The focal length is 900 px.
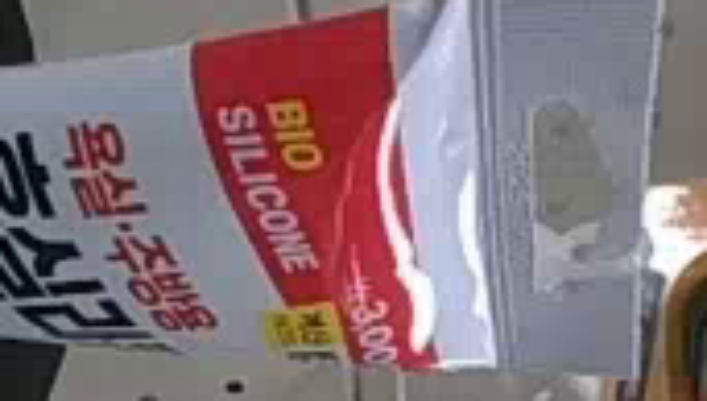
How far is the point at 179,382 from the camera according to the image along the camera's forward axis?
0.31m

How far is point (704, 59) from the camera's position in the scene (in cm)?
25.4

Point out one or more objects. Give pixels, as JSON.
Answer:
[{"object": "tube", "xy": [225, 175]}]

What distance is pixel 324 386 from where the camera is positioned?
0.32m

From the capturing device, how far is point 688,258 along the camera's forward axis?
0.21 meters

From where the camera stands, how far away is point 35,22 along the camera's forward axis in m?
0.24

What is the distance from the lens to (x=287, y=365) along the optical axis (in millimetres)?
308

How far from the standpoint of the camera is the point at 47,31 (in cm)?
23.8
